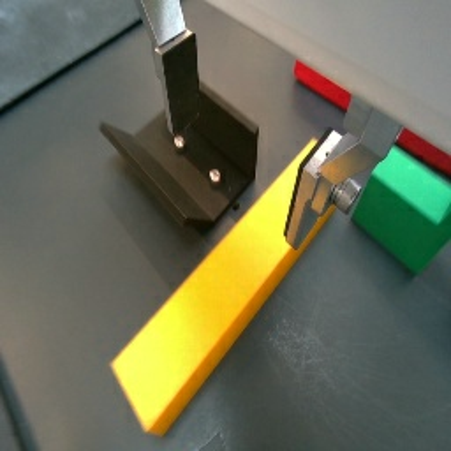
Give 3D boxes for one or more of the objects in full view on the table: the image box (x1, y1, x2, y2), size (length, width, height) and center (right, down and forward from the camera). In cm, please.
- yellow rectangular block: [111, 141, 333, 435], [18.0, 4.2, 3.7], [1.1, 3.2, 20.2] cm
- black metal bracket: [100, 30, 259, 227], [11.6, 8.5, 12.7], [-4.4, -7.4, 22.0] cm

